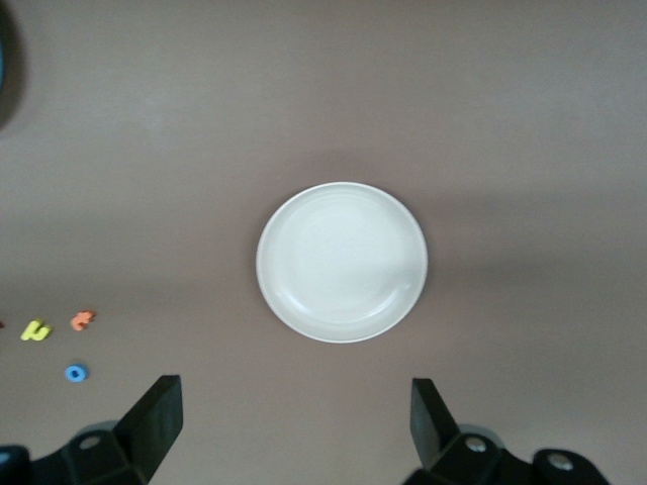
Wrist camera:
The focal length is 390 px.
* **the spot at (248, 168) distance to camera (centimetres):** 45.7
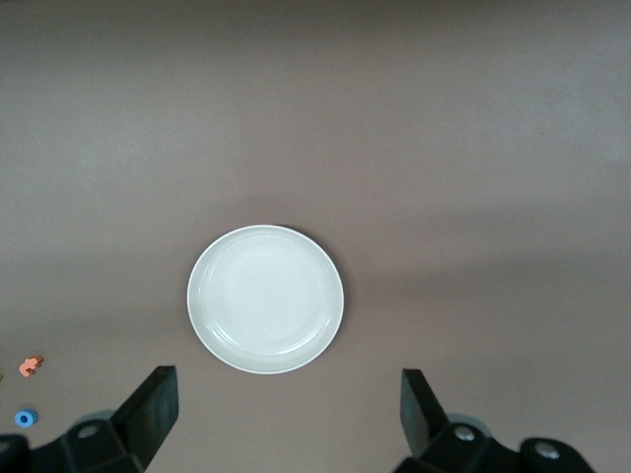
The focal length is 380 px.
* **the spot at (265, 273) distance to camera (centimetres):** 49.6
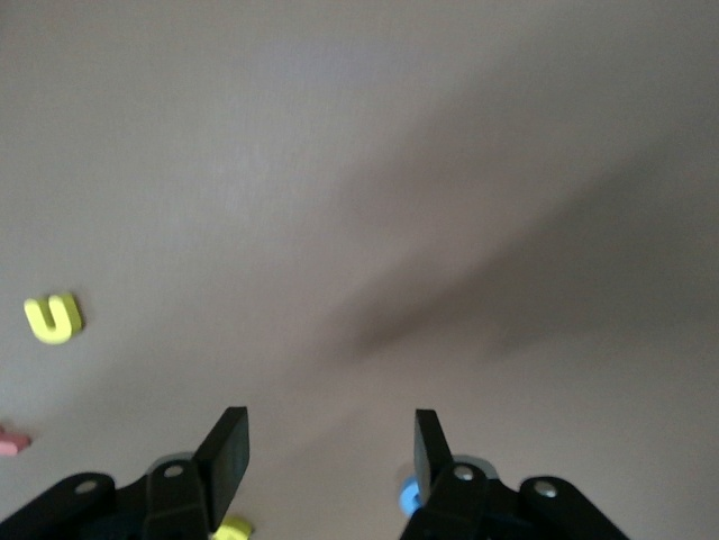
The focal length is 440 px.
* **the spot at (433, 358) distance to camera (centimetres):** 22.3
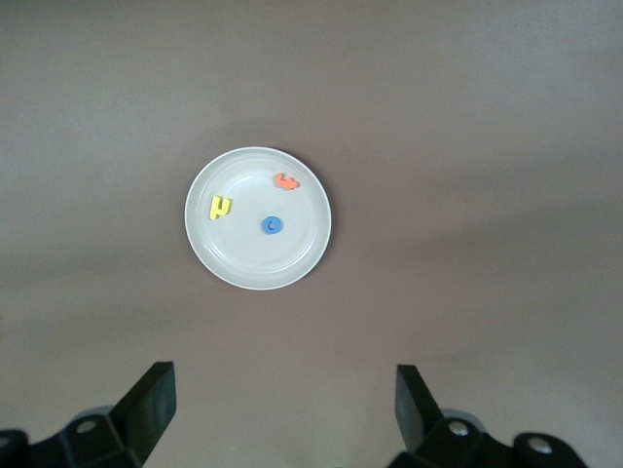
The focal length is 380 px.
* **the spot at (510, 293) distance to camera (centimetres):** 54.9
